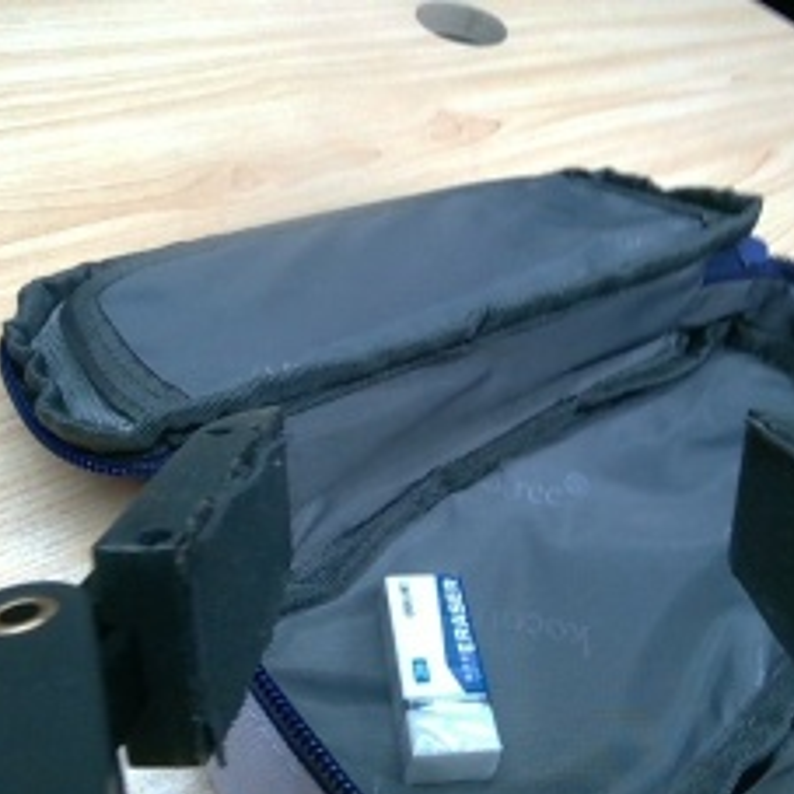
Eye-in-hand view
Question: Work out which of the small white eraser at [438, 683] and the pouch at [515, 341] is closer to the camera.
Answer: Pretty sure it's the small white eraser.

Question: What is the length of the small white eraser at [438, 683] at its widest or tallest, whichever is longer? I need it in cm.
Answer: Somewhere around 4.2 cm.

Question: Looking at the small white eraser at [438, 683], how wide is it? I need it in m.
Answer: 0.018 m, roughly.

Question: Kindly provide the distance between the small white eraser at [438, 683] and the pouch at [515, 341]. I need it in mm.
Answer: Straight line: 89 mm.

